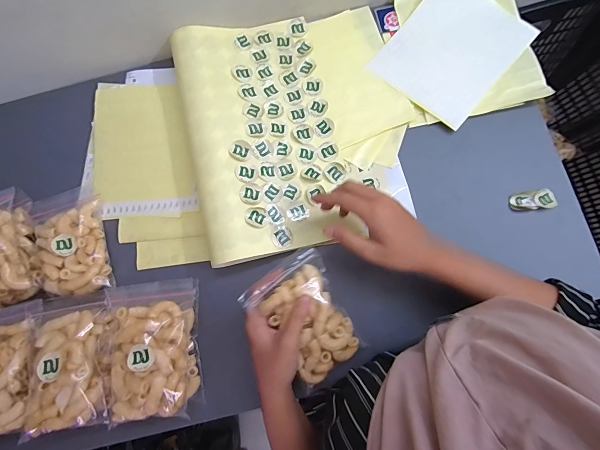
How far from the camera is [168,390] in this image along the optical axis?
12.86 inches

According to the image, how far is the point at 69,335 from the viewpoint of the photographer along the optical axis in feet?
1.15

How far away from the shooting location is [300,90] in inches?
17.36

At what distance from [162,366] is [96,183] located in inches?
10.84

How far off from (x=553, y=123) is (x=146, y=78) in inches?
35.92

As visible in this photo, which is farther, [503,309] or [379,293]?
[379,293]

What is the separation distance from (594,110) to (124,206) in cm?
95.0

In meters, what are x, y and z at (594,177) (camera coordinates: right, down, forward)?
(0.677, -0.109, 0.727)

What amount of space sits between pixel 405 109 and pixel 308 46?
167 mm

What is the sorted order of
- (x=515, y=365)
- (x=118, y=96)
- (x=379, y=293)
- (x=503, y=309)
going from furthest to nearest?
(x=118, y=96) → (x=379, y=293) → (x=503, y=309) → (x=515, y=365)

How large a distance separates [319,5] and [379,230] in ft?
1.13

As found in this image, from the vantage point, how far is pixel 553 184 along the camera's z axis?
1.323 ft

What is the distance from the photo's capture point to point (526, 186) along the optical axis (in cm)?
40.5

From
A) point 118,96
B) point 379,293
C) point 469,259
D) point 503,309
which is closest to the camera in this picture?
point 503,309

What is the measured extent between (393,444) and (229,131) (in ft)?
1.19

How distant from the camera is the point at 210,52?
0.43 metres

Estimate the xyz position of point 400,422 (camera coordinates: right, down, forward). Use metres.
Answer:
(0.071, 0.139, 0.222)

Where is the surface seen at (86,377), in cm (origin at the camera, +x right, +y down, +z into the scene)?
(-22.6, 16.1, 33.3)

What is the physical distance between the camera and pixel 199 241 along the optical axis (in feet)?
1.37

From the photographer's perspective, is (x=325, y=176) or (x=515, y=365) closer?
(x=515, y=365)

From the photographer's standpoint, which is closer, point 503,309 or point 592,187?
point 503,309

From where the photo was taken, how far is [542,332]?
221 mm

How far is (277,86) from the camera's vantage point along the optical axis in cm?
43.9
